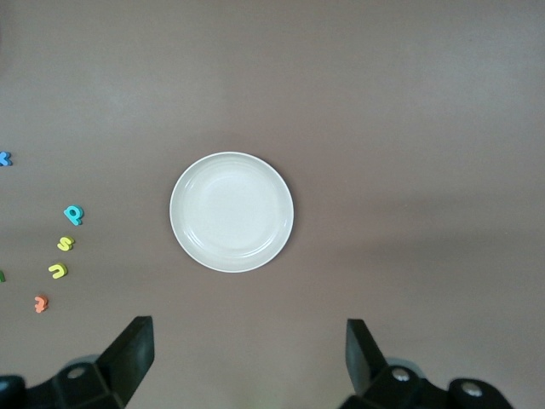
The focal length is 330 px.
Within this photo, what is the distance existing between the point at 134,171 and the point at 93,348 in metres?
0.352

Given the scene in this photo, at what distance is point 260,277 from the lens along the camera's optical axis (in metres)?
0.579

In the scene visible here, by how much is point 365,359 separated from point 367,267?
0.474 metres

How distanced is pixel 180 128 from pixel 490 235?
546 millimetres

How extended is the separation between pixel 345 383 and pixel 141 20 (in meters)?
0.713

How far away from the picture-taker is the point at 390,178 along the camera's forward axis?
1.762ft

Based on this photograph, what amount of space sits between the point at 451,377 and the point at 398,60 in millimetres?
573

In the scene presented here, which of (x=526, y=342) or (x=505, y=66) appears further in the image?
(x=526, y=342)

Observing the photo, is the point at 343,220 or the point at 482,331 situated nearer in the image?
the point at 343,220

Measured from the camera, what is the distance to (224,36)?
19.52 inches

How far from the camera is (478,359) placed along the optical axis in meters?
0.601

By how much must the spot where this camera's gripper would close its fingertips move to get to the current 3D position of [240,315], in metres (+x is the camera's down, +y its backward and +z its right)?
(0.139, -0.432, -0.051)

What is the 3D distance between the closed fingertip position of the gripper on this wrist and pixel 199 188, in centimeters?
40.2

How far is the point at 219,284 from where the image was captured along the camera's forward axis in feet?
1.914

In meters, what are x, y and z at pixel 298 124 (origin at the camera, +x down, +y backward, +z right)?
(-0.128, -0.522, 0.038)

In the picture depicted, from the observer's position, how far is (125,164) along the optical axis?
54.1cm

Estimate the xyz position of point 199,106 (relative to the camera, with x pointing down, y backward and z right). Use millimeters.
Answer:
(-156, -519, -118)

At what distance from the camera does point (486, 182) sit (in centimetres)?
53.5

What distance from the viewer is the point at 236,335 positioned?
60.5 cm

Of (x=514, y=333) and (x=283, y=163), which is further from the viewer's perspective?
(x=514, y=333)

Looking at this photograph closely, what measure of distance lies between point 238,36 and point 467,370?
2.315 feet

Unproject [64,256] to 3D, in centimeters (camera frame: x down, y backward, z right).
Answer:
(8.9, -57.8, -37.2)

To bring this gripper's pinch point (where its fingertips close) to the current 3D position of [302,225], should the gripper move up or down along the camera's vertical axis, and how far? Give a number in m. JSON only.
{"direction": "up", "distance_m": 0.027}

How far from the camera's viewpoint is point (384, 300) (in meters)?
0.582

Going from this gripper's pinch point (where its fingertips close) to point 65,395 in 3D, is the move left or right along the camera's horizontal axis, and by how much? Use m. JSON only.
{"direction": "left", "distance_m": 0.051}
